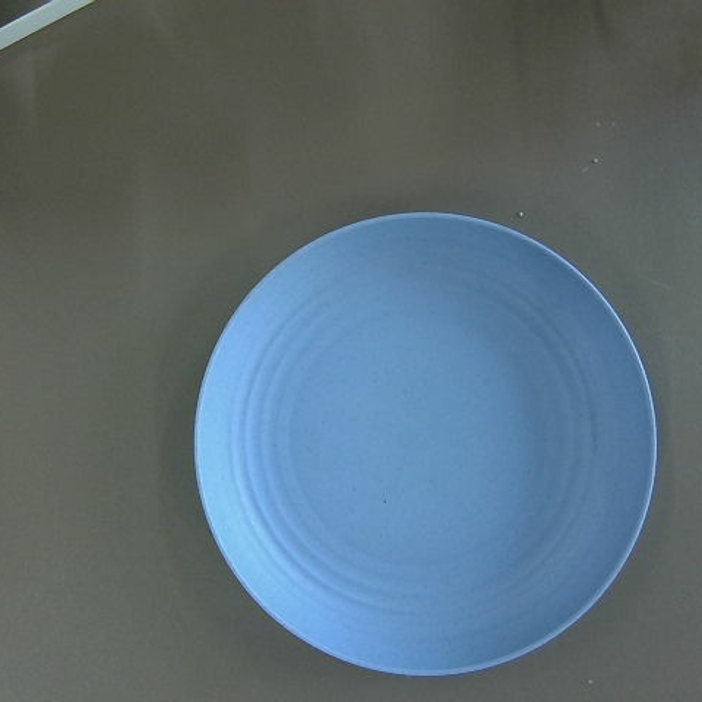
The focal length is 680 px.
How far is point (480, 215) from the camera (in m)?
0.36
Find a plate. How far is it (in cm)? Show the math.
Location: (424, 446)
Opposite edges: (195, 443), (657, 443)
Apparent size = 657 - 195 = 462 px
True size ~ 23.0 cm
Depth = focal length * true size / apparent size = 680 * 23.0 / 462 = 33.9 cm
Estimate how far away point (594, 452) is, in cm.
34.7
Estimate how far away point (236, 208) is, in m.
0.37
